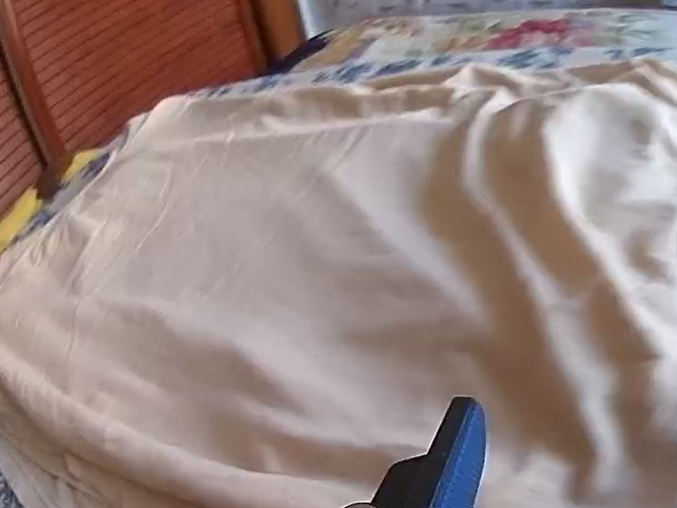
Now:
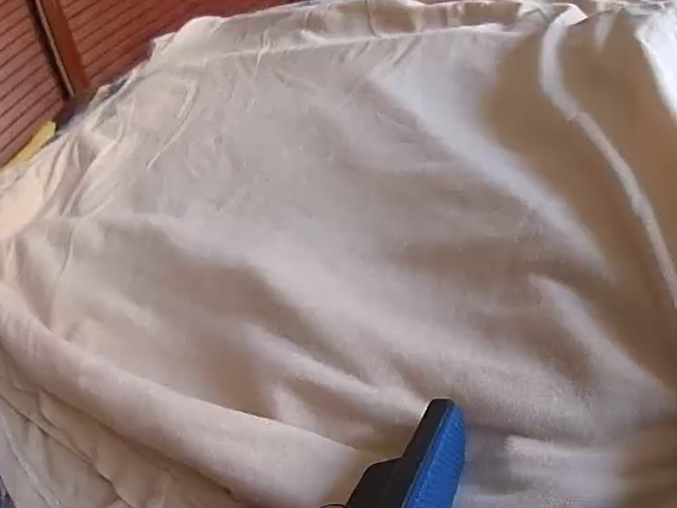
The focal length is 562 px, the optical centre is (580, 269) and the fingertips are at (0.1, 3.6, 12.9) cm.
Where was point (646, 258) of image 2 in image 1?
[542, 336]
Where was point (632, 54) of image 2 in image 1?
[537, 151]
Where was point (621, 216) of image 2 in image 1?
[523, 301]
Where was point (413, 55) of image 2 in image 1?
[360, 146]
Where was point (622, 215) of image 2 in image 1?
[524, 300]
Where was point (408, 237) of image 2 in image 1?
[360, 321]
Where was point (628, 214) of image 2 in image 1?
[528, 298]
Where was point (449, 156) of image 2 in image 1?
[389, 249]
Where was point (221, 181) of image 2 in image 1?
[204, 267]
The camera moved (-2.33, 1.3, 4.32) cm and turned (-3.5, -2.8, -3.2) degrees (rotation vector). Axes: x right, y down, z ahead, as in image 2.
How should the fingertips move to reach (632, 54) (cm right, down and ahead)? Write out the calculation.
Same point in image 1: (537, 151)
Lens distortion: too large to triangulate
Estimated depth ~ 21.0 cm
Right of the camera ~ 2.0 cm
Down from the camera ~ -8.5 cm
From the fingertips = (right, down, depth) - fingertips = (2.0, -8.5, 21.0) - (0.1, 3.6, 12.9) = (1.9, -12.1, 8.1) cm
Between the fingers? no
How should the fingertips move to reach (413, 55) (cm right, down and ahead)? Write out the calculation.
Same point in image 1: (360, 146)
Lens distortion: too large to triangulate
Estimated depth ~ 29.1 cm
Right of the camera ~ -9.5 cm
Down from the camera ~ -12.0 cm
From the fingertips = (right, down, depth) - fingertips = (-9.5, -12.0, 29.1) - (0.1, 3.6, 12.9) = (-9.6, -15.6, 16.2) cm
Between the fingers? no
